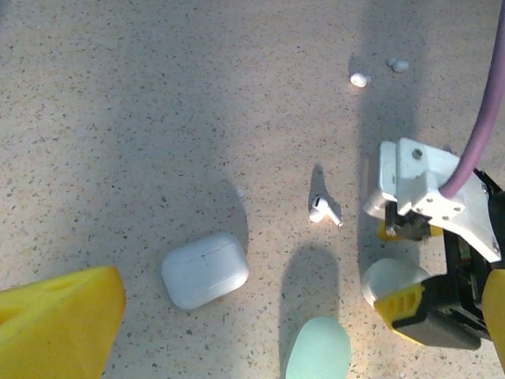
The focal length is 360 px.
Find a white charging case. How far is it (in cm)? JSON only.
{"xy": [207, 267], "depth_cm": 25.8}
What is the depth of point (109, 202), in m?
0.29
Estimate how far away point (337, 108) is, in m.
0.41
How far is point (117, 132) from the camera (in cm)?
32.1
